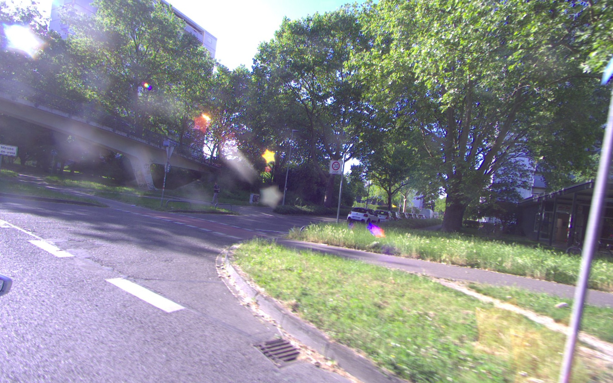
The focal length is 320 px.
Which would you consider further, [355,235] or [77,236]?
[355,235]

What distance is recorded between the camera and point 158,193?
29.5 m

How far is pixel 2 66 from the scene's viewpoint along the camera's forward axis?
25.7 meters

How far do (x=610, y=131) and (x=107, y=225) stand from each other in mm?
10207

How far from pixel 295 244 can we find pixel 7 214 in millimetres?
8044

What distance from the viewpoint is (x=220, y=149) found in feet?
151

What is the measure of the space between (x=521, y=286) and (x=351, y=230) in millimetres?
5183

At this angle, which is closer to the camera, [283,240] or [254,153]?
[283,240]

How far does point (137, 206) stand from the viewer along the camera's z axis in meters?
16.6

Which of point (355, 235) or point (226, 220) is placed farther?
point (226, 220)

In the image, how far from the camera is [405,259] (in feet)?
29.2

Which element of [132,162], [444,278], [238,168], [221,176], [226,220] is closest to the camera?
[444,278]

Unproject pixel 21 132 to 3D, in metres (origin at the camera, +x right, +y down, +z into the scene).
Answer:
(-37.43, -8.50, 41.13)

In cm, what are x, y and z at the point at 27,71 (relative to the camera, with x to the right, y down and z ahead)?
(-2276, -1009, 2562)

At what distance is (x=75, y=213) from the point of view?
10582mm

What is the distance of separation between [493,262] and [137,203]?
16479mm

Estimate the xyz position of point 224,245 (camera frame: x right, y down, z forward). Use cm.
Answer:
(-220, 117, 837)

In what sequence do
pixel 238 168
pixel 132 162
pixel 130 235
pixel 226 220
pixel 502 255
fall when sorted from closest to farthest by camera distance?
pixel 130 235, pixel 502 255, pixel 226 220, pixel 132 162, pixel 238 168

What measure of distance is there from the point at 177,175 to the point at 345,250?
34648 mm

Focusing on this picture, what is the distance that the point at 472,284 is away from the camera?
656 cm

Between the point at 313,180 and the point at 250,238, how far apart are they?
3710 cm

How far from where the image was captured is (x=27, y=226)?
733 cm

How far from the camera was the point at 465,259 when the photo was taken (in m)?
8.75
